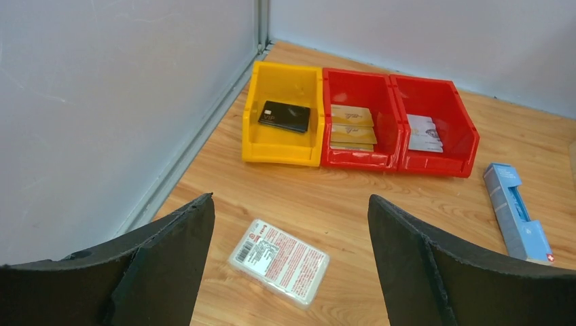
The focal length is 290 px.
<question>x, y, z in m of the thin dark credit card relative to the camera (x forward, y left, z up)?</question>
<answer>[0.529, 0.019, 0.090]</answer>
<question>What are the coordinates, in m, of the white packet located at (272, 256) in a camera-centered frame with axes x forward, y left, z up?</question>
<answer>[0.358, 0.025, -0.110]</answer>
